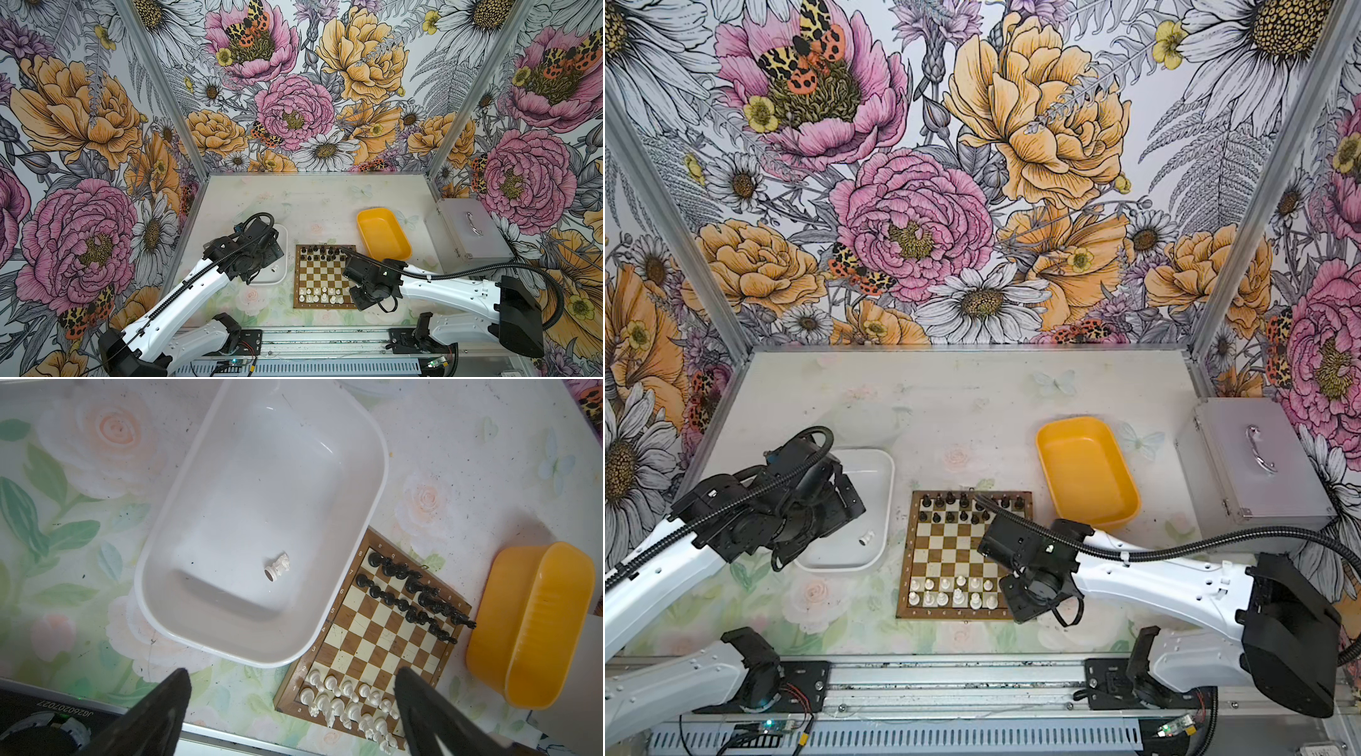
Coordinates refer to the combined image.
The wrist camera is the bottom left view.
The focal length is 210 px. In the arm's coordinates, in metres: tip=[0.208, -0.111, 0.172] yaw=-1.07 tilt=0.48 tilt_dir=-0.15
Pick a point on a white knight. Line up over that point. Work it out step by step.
White knight: pixel (277, 569)
Spot straight below the gripper: (250, 596)
Gap right in the picture ~ 0.030 m
Gap up in the picture ~ 0.029 m
Picture right, in the arm's axes = (cos(yaw), sin(yaw)) = (cos(-1.07), sin(-1.07)) = (0.480, -0.877)
Picture up, in the arm's axes = (-sin(yaw), cos(yaw)) = (0.877, 0.480)
Move = gap right * picture right + gap up * picture up = 0.030 * (0.480, -0.877) + 0.029 * (0.877, 0.480) = (0.040, -0.012) m
Target = tip + move = (0.208, -0.111) + (0.040, -0.012) = (0.248, -0.123) m
Distance to move = sqrt(0.040**2 + (-0.012)**2) = 0.042 m
Lined up before moving (within 0.02 m)? 0.042 >= 0.02, so no
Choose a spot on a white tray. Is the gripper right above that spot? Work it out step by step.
White tray: pixel (382, 475)
Spot straight below the gripper: (250, 596)
Gap right in the picture ~ 0.124 m
Gap up in the picture ~ 0.119 m
Picture right, in the arm's axes = (cos(yaw), sin(yaw)) = (cos(-1.07), sin(-1.07)) = (0.480, -0.877)
Picture up, in the arm's axes = (-sin(yaw), cos(yaw)) = (0.877, 0.480)
Move = gap right * picture right + gap up * picture up = 0.124 * (0.480, -0.877) + 0.119 * (0.877, 0.480) = (0.164, -0.052) m
Target = tip + move = (0.208, -0.111) + (0.164, -0.052) = (0.372, -0.163) m
Distance to move = sqrt(0.164**2 + (-0.052)**2) = 0.172 m
Lined up (within 0.02 m)? 0.172 >= 0.02, so no
